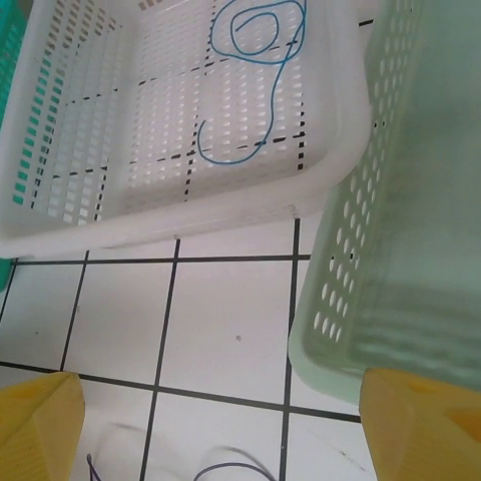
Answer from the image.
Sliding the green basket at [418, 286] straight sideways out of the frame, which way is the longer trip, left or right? Left
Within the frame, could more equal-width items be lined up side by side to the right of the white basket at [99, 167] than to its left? Yes
